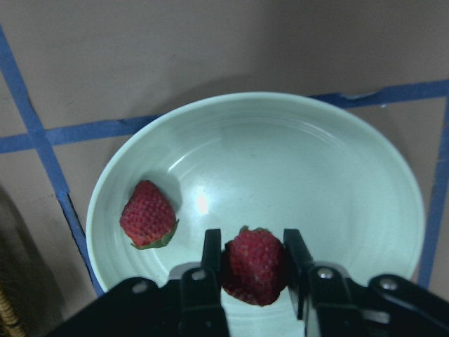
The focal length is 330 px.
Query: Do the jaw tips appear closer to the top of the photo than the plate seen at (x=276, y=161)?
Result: nope
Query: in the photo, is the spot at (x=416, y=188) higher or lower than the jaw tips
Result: higher
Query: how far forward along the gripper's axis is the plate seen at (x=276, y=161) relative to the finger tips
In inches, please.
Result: 1.5in
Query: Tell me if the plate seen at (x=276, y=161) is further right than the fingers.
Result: yep
